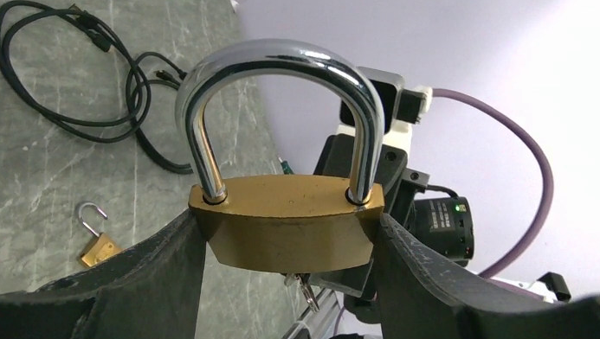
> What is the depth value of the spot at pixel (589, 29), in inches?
25.7 in
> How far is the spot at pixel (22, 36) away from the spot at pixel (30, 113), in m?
0.084 m
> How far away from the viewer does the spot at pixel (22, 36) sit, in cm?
38.6 cm
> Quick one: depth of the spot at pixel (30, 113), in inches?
14.6 in
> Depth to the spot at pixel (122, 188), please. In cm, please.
44.2 cm
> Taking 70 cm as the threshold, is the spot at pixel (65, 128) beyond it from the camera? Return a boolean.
false
